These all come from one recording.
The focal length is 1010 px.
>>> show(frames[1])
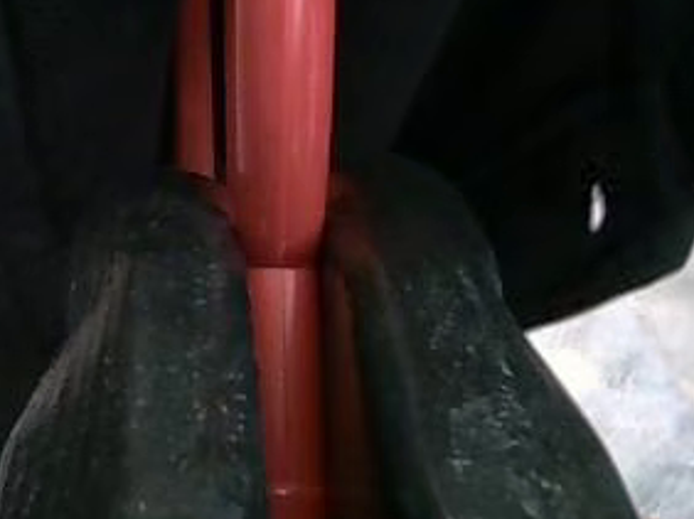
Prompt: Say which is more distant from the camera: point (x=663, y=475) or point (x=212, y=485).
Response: point (x=663, y=475)

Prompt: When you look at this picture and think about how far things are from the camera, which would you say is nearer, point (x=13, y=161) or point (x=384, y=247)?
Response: point (x=384, y=247)

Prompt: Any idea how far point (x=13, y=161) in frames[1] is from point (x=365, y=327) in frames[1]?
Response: 5.7 cm

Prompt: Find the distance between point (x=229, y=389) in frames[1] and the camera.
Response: 6.2 cm

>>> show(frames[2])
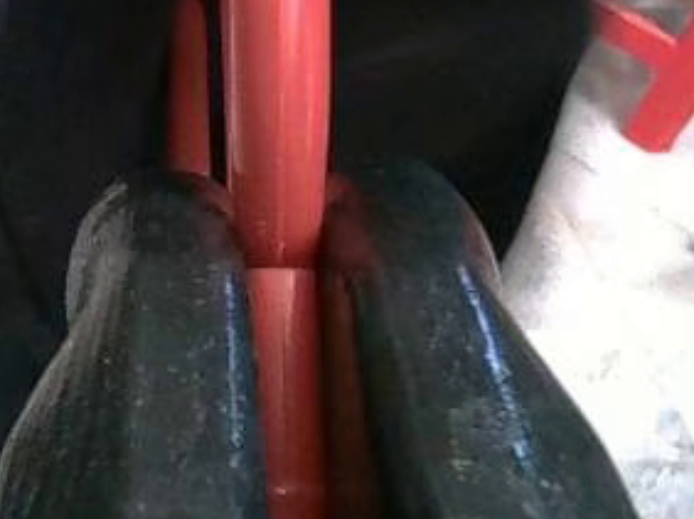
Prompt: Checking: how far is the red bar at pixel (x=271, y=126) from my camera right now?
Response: 8.6 cm

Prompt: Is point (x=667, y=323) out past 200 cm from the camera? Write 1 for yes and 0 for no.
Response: 0

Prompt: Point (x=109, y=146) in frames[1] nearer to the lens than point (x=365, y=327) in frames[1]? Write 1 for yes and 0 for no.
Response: 0

